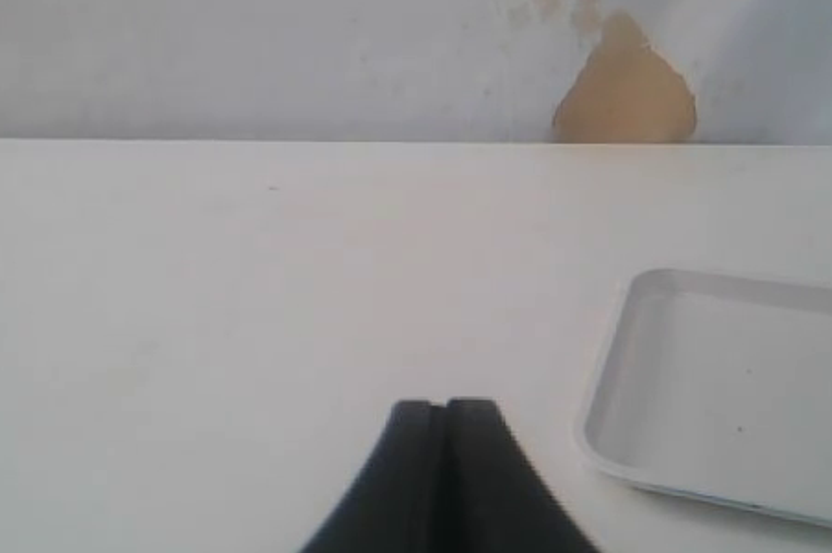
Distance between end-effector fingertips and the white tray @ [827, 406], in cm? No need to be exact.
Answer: 36 cm
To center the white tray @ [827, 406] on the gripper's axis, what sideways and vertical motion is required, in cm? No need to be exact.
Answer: right by 18 cm, then down by 16 cm
